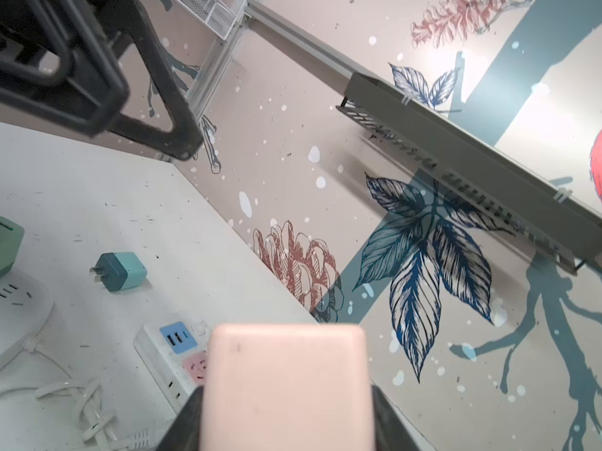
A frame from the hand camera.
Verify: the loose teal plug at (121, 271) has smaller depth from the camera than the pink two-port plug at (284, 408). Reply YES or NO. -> NO
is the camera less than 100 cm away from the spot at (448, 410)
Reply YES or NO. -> YES
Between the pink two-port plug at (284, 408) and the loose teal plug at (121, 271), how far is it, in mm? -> 375 mm
